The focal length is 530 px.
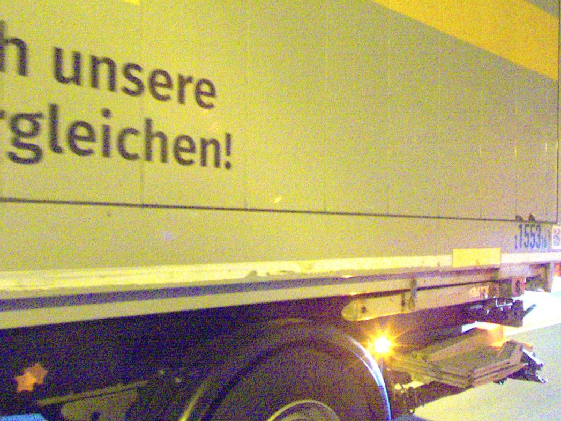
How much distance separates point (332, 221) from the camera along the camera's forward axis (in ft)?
7.46

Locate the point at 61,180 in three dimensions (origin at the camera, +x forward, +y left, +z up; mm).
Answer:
(1480, 597, 78)

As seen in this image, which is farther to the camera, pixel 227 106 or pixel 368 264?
pixel 368 264

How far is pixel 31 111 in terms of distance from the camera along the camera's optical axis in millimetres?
1546

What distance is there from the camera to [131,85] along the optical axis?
69.6 inches

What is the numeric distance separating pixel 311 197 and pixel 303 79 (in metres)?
0.49

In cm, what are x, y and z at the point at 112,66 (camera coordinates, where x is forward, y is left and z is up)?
(187, 58, 47)

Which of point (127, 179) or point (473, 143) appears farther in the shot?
point (473, 143)

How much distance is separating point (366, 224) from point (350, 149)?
0.33m

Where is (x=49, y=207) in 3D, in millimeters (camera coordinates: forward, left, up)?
(1440, 617, 6)

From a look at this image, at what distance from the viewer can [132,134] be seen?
171 centimetres

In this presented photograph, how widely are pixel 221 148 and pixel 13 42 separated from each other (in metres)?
0.67

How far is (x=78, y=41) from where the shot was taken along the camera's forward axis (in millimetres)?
1526

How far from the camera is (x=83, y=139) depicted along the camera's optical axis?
1.56 metres

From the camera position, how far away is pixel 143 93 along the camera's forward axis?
1753 mm

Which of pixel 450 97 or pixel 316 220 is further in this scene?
pixel 450 97

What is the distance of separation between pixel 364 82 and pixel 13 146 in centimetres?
148

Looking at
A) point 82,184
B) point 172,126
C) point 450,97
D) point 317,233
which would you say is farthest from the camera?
point 450,97

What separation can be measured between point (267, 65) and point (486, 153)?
1.70 m

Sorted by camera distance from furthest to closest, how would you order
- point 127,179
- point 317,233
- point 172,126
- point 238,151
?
point 317,233 > point 238,151 > point 172,126 > point 127,179

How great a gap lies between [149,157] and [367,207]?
1076 millimetres

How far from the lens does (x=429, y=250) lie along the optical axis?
253 cm

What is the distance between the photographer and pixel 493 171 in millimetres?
3074
